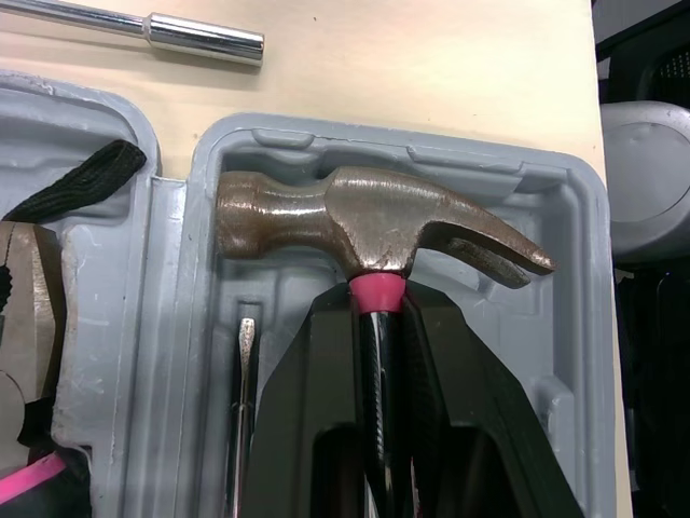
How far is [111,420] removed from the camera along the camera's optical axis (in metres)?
0.100

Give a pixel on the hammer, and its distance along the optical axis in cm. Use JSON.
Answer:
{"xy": [367, 221], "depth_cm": 9.3}

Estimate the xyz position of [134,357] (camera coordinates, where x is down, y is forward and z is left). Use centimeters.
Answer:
(2.4, 10.1, 4.9)

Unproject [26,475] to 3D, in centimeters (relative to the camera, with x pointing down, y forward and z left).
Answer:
(4.8, 9.5, 7.0)

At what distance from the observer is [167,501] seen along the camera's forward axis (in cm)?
10.0

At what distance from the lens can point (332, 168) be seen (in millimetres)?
120

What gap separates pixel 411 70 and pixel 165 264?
0.102 metres

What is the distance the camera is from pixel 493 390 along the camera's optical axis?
0.212 ft

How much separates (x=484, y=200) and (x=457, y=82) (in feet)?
0.143

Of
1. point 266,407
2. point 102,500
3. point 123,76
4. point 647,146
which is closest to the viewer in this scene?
point 266,407

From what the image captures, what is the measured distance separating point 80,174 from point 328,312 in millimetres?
76

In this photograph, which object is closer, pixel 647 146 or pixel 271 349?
pixel 271 349

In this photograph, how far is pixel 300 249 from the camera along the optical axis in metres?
0.112

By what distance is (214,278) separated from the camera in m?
0.109

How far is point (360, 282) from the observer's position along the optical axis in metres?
0.091

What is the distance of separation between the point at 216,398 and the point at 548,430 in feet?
0.297

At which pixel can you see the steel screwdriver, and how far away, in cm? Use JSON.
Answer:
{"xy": [206, 36], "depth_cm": 12.5}

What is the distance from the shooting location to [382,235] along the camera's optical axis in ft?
0.304

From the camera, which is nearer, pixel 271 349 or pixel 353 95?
pixel 271 349
